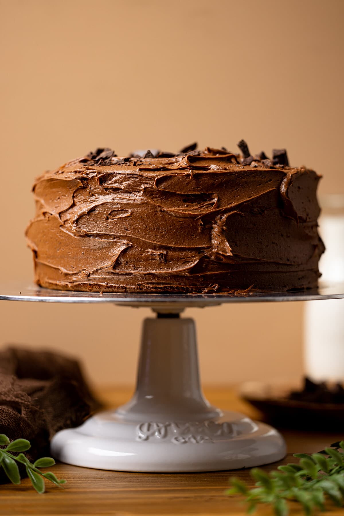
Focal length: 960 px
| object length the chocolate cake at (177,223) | 214 mm |
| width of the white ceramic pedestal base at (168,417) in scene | 173 mm |
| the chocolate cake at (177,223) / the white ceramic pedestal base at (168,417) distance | 163 mm |
